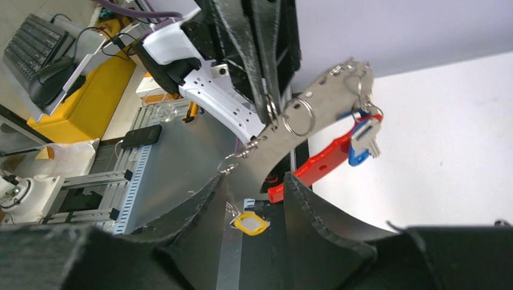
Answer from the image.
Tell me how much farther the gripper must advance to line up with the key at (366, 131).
approx. 2.3 centimeters
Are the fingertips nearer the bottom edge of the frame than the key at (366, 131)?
yes
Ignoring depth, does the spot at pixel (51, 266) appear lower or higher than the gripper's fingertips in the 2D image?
lower
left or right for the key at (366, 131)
right
